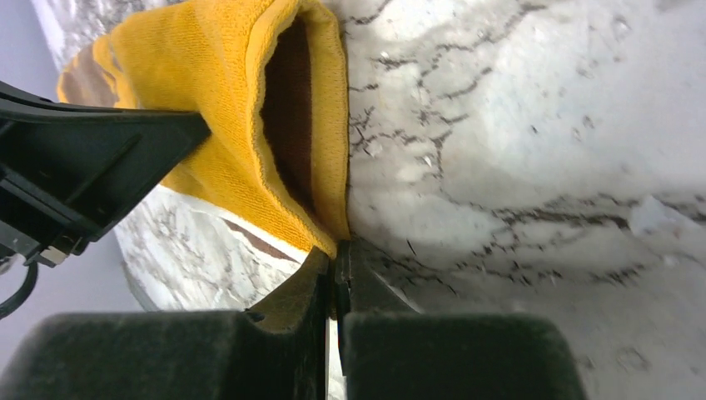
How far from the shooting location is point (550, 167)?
0.284ft

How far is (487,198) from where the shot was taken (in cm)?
10.1

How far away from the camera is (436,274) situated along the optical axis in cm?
12.4

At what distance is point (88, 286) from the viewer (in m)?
0.678

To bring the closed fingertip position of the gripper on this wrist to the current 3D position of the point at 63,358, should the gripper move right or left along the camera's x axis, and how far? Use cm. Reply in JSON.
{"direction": "left", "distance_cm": 1.8}

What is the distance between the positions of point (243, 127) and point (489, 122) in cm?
11.7

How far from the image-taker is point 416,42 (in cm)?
10.2

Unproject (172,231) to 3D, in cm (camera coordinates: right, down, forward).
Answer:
(-18.2, 2.9, 35.7)

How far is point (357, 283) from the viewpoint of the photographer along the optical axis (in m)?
0.095

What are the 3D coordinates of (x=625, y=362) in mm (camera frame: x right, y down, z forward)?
(67, 39, 88)

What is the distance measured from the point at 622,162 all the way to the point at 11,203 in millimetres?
242

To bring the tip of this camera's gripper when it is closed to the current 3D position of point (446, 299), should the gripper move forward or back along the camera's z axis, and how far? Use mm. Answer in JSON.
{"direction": "back", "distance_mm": 25}

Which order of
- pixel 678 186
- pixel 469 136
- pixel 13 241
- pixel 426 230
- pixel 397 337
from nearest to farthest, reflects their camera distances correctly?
1. pixel 397 337
2. pixel 678 186
3. pixel 469 136
4. pixel 426 230
5. pixel 13 241

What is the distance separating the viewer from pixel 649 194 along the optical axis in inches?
2.92

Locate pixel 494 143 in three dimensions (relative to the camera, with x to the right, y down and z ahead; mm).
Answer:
(36, -15, 95)

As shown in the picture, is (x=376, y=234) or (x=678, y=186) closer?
(x=678, y=186)

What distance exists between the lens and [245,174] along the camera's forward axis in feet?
0.637

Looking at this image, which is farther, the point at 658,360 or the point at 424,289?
the point at 424,289

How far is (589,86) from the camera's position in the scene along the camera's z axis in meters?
0.076

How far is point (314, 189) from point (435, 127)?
64mm

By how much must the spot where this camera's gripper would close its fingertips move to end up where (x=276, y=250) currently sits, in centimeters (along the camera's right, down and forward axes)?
(-3.8, 0.9, 5.6)

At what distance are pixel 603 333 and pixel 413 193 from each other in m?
0.064

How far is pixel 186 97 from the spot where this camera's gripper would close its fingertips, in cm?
13.1

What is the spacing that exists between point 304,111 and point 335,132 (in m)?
0.018

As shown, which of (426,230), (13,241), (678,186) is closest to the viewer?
(678,186)

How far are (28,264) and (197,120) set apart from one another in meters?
0.105

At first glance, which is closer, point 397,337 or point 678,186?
point 397,337
